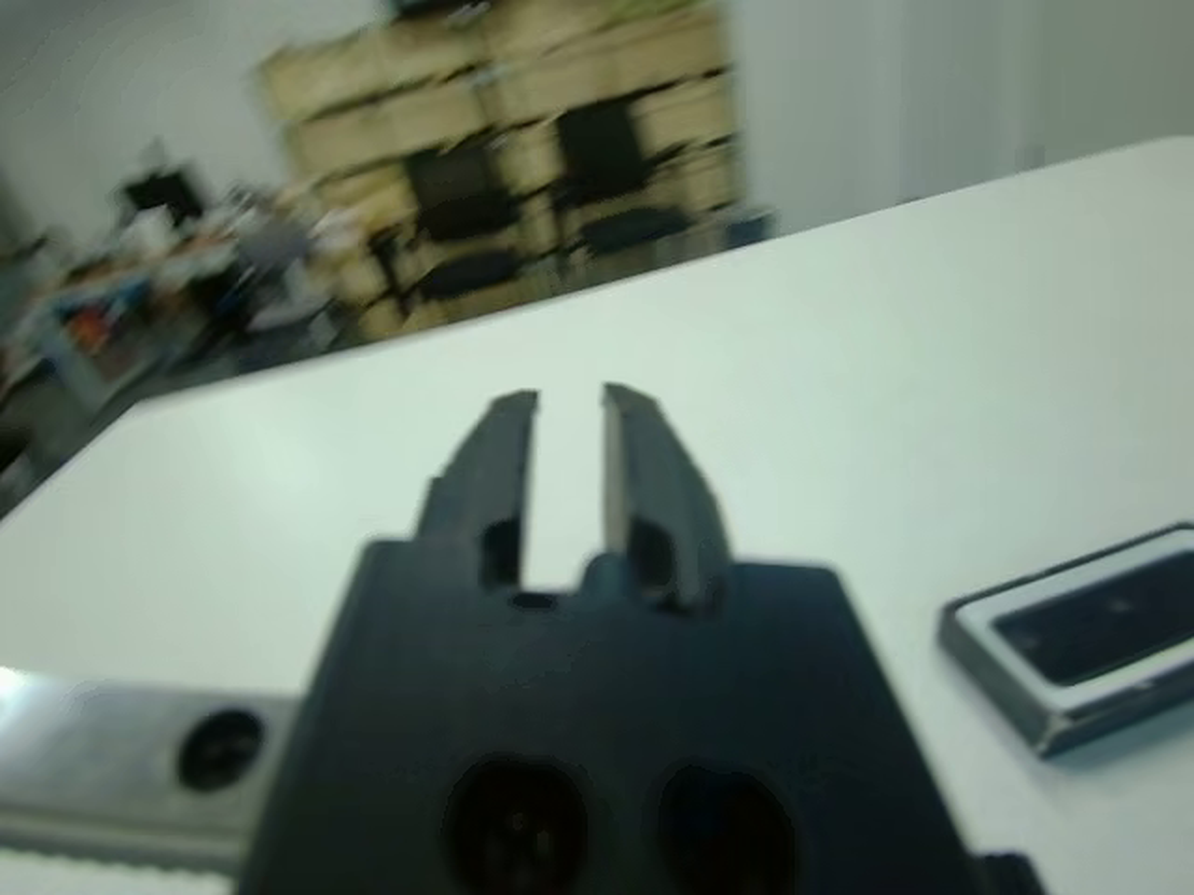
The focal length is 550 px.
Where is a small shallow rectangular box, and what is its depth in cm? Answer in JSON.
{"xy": [1079, 647], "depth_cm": 16.9}
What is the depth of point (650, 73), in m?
2.251
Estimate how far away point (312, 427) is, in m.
0.545
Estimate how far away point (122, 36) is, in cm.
277.4
